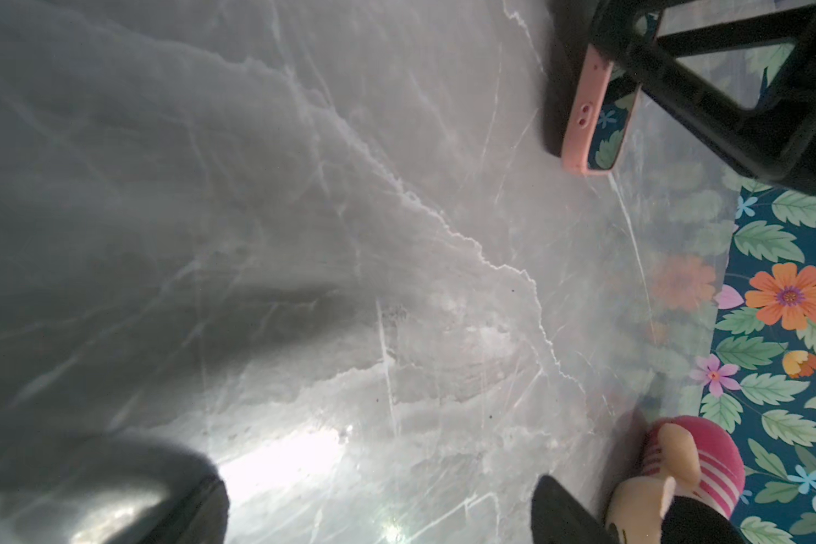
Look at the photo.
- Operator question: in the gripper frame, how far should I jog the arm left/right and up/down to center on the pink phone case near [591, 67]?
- Aligning the claw with the pink phone case near [591, 67] in the tool frame takes 93 mm to the right and 96 mm up.
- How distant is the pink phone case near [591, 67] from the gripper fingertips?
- Right now, the pink phone case is 180 mm from the gripper tips.
